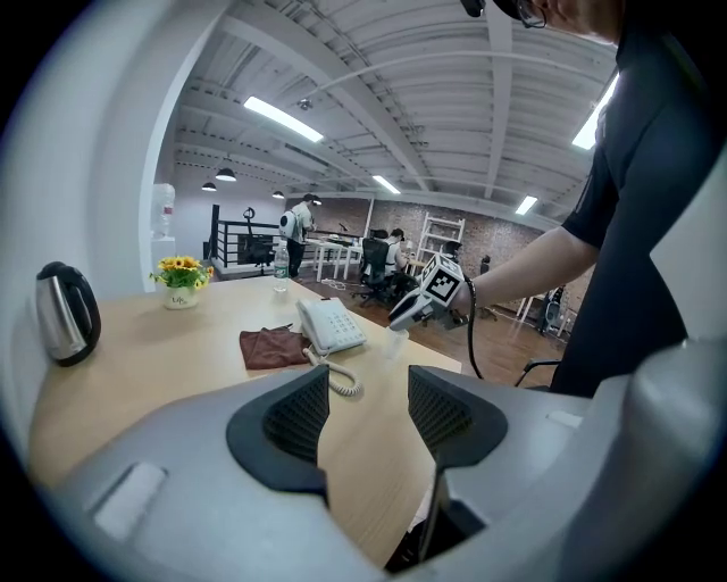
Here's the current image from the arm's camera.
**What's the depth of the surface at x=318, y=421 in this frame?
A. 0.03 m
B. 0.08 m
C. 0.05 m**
B. 0.08 m

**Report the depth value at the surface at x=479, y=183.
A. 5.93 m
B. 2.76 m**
B. 2.76 m

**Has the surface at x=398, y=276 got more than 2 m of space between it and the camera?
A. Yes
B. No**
A. Yes

